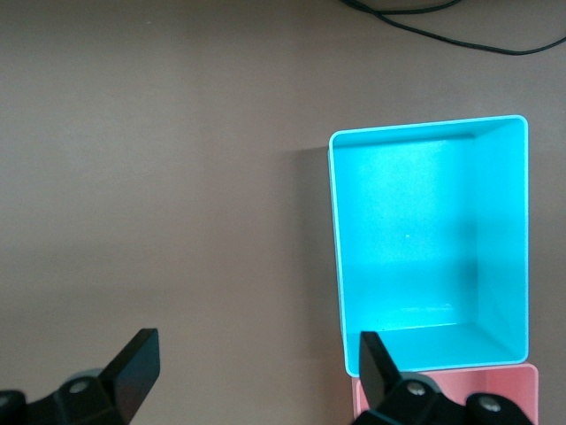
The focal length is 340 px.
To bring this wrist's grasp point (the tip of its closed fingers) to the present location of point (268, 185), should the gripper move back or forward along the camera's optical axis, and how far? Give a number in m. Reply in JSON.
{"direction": "forward", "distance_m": 0.355}

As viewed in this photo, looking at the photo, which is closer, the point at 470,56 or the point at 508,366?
the point at 508,366

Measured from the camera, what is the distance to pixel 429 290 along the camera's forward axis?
1.771 feet

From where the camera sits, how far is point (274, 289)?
1.768 ft

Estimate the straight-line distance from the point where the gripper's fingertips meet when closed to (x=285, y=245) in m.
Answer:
0.367

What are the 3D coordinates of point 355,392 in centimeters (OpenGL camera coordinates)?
(10.9, -27.9, -53.2)

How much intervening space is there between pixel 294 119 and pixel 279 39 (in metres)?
0.115

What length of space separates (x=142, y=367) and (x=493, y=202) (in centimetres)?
50.6

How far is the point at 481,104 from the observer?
1.649 ft

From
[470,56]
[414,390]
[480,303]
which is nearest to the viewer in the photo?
[414,390]

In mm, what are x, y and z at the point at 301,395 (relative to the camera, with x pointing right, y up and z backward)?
(26, -299, -561)

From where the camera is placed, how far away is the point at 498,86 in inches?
19.66

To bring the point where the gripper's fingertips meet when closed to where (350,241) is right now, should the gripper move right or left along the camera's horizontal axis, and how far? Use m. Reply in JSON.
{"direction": "right", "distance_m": 0.112}

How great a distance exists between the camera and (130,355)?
4.92 inches

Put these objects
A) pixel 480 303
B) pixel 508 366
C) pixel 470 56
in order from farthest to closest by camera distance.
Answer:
pixel 480 303, pixel 470 56, pixel 508 366

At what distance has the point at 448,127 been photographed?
441mm

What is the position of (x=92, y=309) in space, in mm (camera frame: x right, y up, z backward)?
(-309, -153, -544)

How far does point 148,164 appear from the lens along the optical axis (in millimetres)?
516

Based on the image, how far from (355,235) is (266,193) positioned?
0.150 metres

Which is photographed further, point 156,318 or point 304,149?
point 156,318

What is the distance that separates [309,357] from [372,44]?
0.489m

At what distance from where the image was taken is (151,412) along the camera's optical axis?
1.855 feet

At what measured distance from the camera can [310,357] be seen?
0.553 metres

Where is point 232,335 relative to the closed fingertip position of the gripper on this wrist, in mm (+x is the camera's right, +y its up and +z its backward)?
(-74, -135, -385)

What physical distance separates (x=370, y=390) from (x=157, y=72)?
1.678 ft

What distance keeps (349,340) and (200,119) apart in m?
0.406

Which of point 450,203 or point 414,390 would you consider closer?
point 414,390
